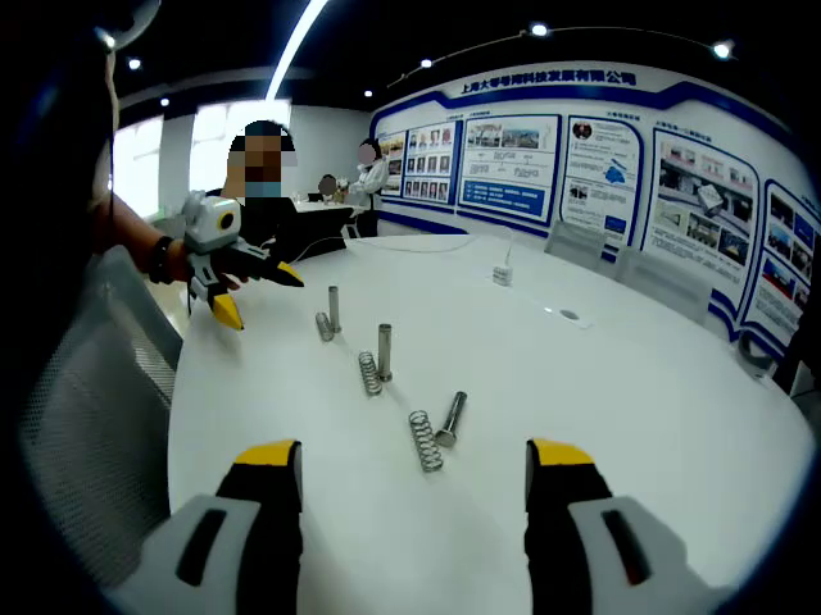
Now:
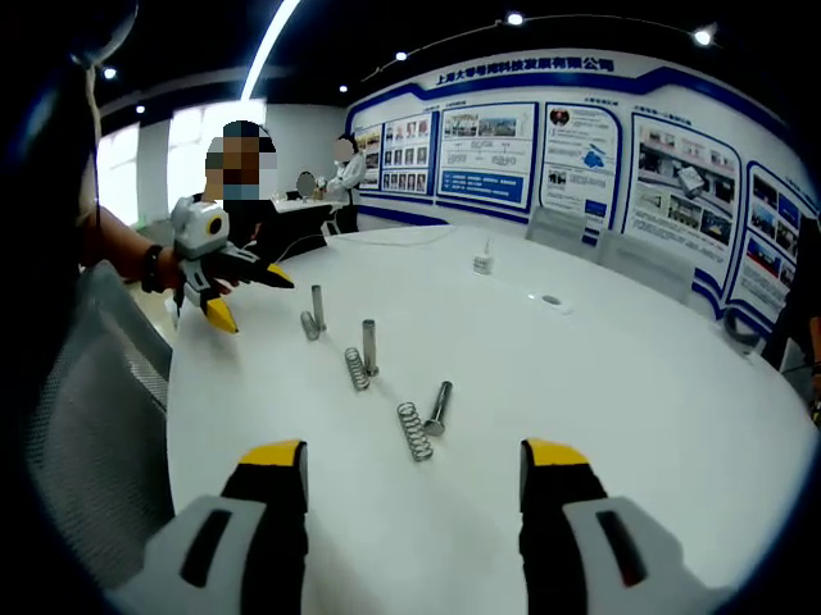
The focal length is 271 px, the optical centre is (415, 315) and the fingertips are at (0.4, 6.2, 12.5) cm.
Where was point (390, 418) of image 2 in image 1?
[401, 425]
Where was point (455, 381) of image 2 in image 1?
[470, 392]
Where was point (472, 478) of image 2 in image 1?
[481, 490]
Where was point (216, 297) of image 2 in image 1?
[223, 293]
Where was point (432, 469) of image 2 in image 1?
[442, 480]
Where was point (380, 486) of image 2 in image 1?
[386, 494]
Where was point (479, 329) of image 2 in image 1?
[495, 340]
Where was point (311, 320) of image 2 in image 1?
[325, 322]
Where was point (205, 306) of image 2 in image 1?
[212, 301]
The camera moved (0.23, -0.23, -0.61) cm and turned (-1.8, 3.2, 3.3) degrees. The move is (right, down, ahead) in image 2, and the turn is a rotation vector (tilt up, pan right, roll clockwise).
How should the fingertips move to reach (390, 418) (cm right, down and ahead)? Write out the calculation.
Match in image 1: (401, 425)
Lens distortion: small
Without the rotation = (401, 425) rotated by (1.8, -3.2, -3.3) degrees = (392, 417)
Parallax in x = 392 - 390 = 2 px, too small to triangulate
Depth ~ 21.6 cm
Right of the camera ~ -2.1 cm
Down from the camera ~ 8.7 cm
Offset = (right, down, depth) - fingertips = (-2.1, 8.7, 21.6) - (0.4, 6.2, 12.5) = (-2.5, 2.5, 9.1) cm
Between the fingers? no
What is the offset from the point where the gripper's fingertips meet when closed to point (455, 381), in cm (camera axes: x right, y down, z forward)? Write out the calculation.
Match in image 1: (470, 392)
Lens distortion: small
Without the rotation = (470, 392) rotated by (1.8, -3.2, -3.3) degrees = (458, 379)
Parallax in x = 458 - 455 = 3 px, too small to triangulate
Depth ~ 26.2 cm
Right of the camera ~ 4.0 cm
Down from the camera ~ 6.6 cm
Offset = (right, down, depth) - fingertips = (4.0, 6.6, 26.2) - (0.4, 6.2, 12.5) = (3.6, 0.4, 13.7) cm
Between the fingers? no
